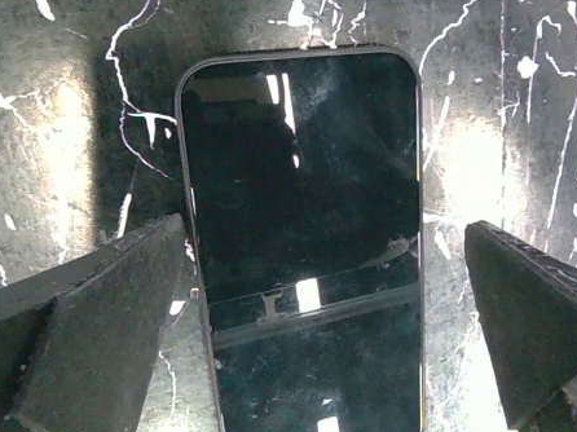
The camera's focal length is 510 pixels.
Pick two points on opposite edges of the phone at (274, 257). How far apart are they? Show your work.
True size ≈ 7.2 cm
Edges: (195, 259), (419, 256)
Size in the image = √((419 - 195)² + (259 - 256)²) = 224 px
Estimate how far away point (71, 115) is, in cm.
13.8
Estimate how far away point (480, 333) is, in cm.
18.7
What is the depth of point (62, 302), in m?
0.082
